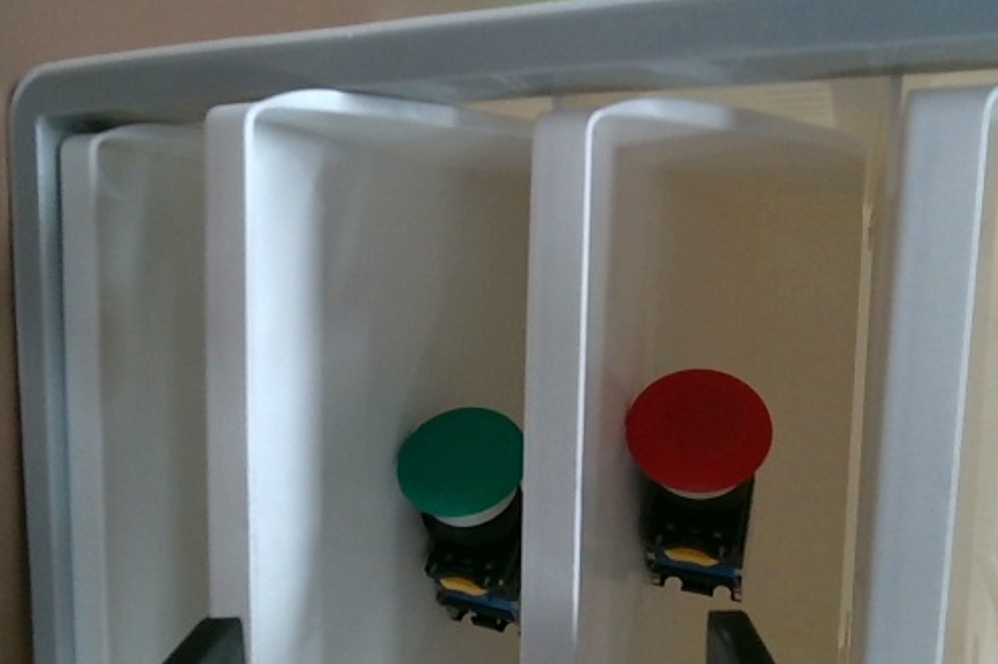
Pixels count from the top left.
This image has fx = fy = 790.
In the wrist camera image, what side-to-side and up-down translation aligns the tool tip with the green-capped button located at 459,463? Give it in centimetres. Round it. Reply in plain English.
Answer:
Needs 1 centimeter to the left and 2 centimeters up to point at the green-capped button located at 459,463.
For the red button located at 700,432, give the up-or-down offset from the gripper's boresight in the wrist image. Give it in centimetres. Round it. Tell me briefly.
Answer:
Nudge it 3 centimeters up.
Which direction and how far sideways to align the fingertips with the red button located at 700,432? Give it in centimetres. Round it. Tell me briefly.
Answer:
6 centimeters to the right or so.
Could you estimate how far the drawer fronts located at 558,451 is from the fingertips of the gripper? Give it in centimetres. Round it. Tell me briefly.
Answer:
The gap is 4 centimeters.
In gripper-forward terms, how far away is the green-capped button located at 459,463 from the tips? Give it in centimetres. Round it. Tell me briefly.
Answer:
Roughly 6 centimeters ahead of the tips.
